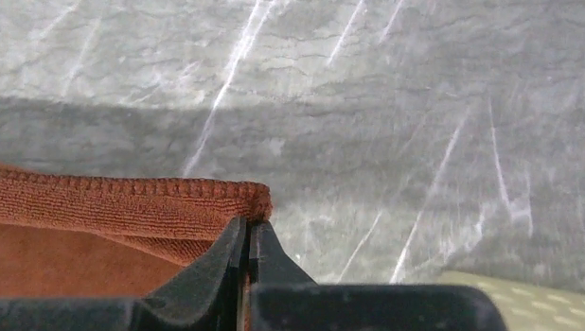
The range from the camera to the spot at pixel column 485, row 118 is 197 millimetres.
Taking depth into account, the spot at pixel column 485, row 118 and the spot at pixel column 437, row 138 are 23 millimetres apart.
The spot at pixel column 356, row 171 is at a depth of 202 millimetres.
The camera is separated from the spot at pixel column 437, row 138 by 199 millimetres.
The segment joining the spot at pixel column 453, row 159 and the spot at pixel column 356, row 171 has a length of 46 millimetres.
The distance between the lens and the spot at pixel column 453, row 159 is 199 millimetres.
